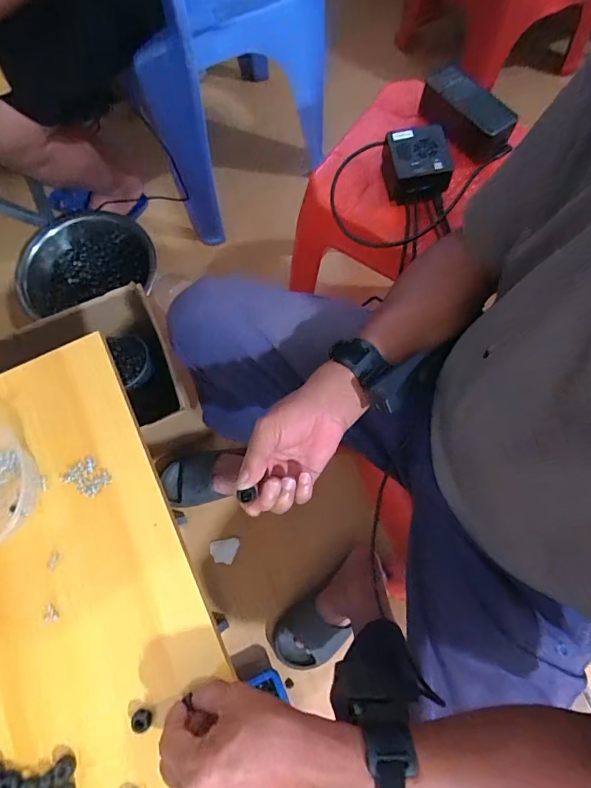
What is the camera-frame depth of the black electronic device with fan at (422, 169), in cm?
53.7
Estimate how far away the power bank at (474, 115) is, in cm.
55.0
